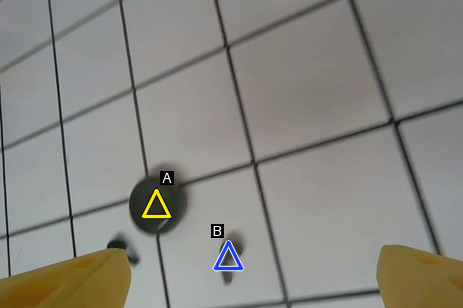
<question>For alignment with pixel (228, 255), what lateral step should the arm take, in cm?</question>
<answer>left 1.5</answer>
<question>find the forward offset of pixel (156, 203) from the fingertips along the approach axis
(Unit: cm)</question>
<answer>13.0</answer>
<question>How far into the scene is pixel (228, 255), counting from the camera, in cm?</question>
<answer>22.5</answer>
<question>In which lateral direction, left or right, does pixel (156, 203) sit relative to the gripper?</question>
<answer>left</answer>
